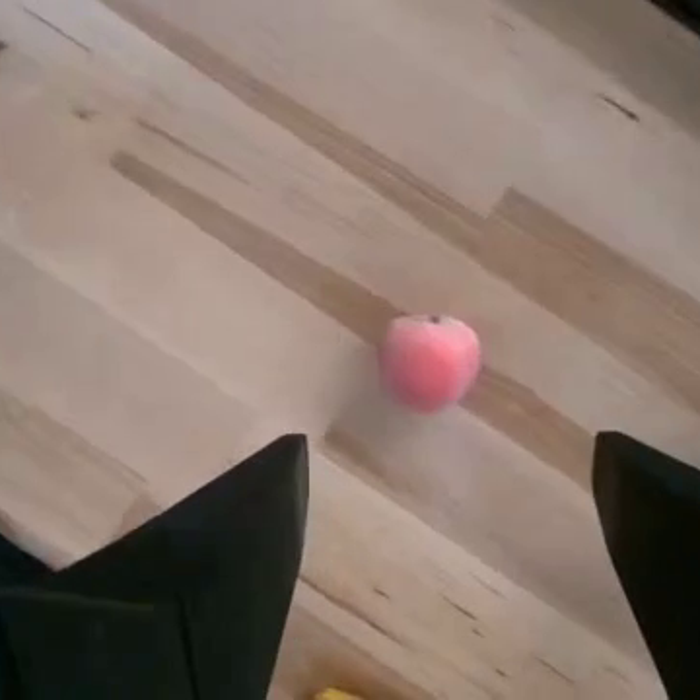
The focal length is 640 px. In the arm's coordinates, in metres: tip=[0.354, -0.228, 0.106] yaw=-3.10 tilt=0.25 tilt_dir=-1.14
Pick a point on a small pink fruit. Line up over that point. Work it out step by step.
Small pink fruit: pixel (428, 364)
Going straight down, the gripper lands at: (460, 372)
Offset right in the picture ≈ -0.010 m
Offset up in the picture ≈ 0.002 m
Picture right, in the arm's axes = (cos(yaw), sin(yaw)) = (cos(-3.10), sin(-3.10)) = (-0.999, -0.042)
Picture up, in the arm's axes = (-sin(yaw), cos(yaw)) = (0.042, -0.999)
Move = offset right × picture right + offset up × picture up = -0.010 × (-0.999, -0.042) + 0.002 × (0.042, -0.999) = (0.010, -0.002) m
New position = tip + move = (0.354, -0.228) + (0.010, -0.002) = (0.364, -0.230) m
Length of the move = √(0.010² + (-0.002)²) = 0.010 m
Lined up before the move (within 0.02 m)? 0.010 < 0.02, so yes
